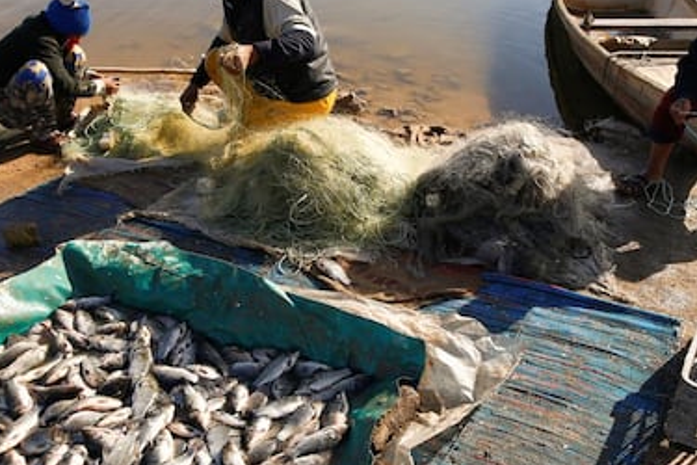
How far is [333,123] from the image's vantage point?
547 centimetres

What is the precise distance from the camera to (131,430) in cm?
348

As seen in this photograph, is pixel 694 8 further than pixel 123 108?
Yes

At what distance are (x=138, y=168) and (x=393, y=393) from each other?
380cm

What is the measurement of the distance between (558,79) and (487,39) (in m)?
1.80

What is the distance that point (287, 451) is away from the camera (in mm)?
3329

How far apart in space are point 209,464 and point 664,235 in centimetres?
394

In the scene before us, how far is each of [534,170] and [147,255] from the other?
8.83 feet

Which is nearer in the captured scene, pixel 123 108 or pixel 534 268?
pixel 534 268

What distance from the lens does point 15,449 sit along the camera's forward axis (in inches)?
134

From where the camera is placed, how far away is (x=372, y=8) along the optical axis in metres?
13.1

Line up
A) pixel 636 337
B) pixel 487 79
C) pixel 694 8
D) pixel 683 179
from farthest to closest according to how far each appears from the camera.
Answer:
pixel 487 79
pixel 694 8
pixel 683 179
pixel 636 337

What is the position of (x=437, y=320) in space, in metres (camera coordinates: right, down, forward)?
(0.56, 0.54, 4.13)

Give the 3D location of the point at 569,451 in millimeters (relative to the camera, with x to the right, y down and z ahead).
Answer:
(1141, 1122, 3382)

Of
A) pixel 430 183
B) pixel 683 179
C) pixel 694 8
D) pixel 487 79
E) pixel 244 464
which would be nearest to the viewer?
pixel 244 464

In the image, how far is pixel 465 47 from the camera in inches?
454

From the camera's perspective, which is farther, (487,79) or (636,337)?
(487,79)

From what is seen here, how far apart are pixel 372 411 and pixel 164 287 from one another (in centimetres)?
165

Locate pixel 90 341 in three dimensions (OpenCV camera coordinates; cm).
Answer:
(-149, 64, 411)

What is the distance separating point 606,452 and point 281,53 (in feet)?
12.0

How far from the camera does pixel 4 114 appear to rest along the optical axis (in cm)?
681

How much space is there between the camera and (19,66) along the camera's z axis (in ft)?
22.0

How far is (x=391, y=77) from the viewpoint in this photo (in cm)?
1071
